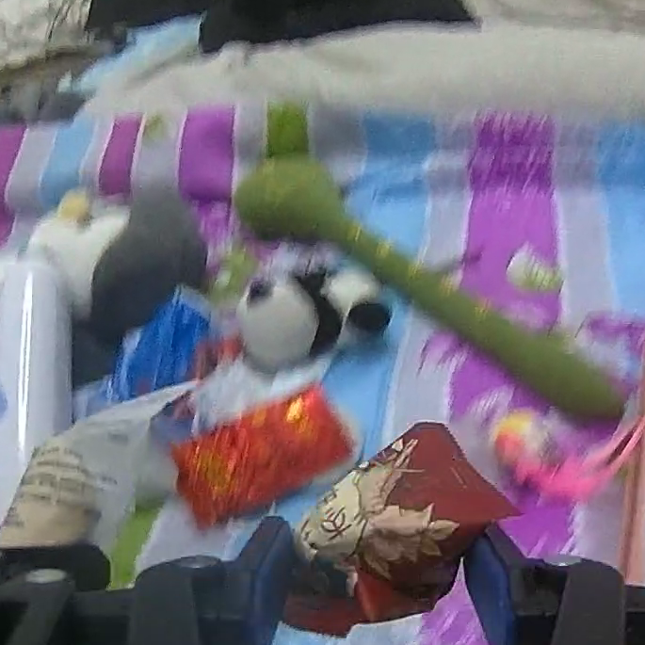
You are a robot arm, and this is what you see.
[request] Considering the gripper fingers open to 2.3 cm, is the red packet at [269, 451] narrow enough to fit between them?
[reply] nope
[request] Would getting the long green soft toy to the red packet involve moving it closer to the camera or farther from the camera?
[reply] closer
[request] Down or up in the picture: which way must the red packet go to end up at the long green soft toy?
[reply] up
